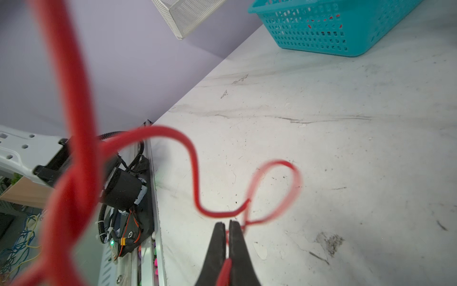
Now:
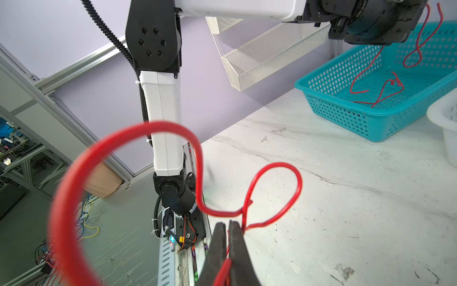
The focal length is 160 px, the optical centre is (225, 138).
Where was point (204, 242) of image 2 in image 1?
[153, 237]
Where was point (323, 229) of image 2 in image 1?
[296, 187]
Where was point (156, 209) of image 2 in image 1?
[103, 209]
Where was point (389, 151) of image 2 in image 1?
[377, 62]
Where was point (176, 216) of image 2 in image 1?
[120, 212]
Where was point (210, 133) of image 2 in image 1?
[167, 105]
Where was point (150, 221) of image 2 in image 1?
[95, 224]
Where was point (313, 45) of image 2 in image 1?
out of view
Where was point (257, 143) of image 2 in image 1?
[216, 101]
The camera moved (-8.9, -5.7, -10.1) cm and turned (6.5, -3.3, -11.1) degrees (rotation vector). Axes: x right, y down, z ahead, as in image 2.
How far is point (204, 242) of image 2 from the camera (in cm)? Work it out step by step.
Match in image 1: (153, 237)
Lens distortion: small, but non-square pixels can throw off triangulation
Depth ≈ 35.5 cm
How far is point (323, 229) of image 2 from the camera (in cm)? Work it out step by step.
Match in image 1: (296, 187)
Lens distortion: small, but non-square pixels can throw off triangulation
Depth ≈ 27.8 cm
